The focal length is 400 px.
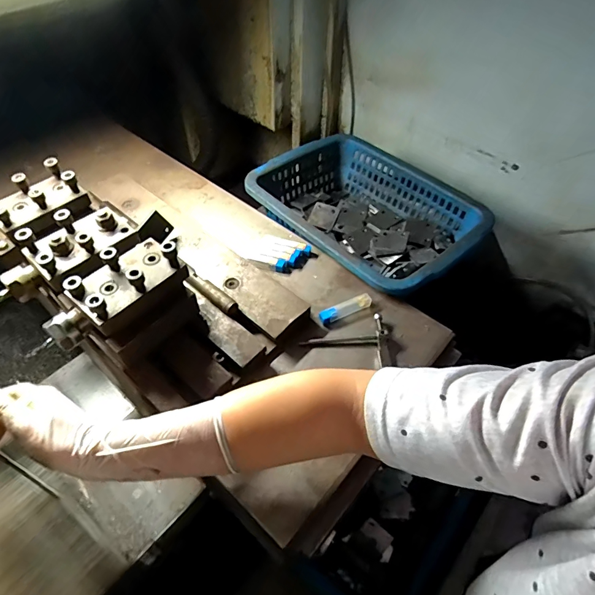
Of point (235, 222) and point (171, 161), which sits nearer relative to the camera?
point (235, 222)

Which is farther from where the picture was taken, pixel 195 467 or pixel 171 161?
pixel 171 161

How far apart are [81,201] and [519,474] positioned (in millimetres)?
512

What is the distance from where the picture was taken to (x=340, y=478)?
14.97 inches

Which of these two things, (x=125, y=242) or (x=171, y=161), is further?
(x=171, y=161)

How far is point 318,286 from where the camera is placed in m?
0.531

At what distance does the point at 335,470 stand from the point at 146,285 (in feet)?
0.823

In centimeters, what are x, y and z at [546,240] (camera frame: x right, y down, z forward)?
(43.2, -10.0, 69.5)

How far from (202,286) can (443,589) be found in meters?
0.513

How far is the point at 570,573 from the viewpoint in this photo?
20.2 cm

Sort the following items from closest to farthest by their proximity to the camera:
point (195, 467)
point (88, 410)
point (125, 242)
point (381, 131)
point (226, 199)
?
point (195, 467) < point (125, 242) < point (88, 410) < point (226, 199) < point (381, 131)

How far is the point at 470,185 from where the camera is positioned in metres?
0.786

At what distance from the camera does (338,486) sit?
0.379m

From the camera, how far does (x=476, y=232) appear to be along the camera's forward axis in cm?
58.9

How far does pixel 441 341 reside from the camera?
47.8cm

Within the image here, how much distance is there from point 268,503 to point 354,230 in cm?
43.5

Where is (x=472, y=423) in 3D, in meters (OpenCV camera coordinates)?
(0.104, 0.075, 0.238)

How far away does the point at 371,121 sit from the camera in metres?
0.851

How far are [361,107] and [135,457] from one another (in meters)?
0.786

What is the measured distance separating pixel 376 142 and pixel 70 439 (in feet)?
2.763

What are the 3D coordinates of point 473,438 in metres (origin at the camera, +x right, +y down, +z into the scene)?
(0.104, 0.084, 0.237)

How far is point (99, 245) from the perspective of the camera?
1.392 ft

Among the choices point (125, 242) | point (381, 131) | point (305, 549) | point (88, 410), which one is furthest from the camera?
point (381, 131)
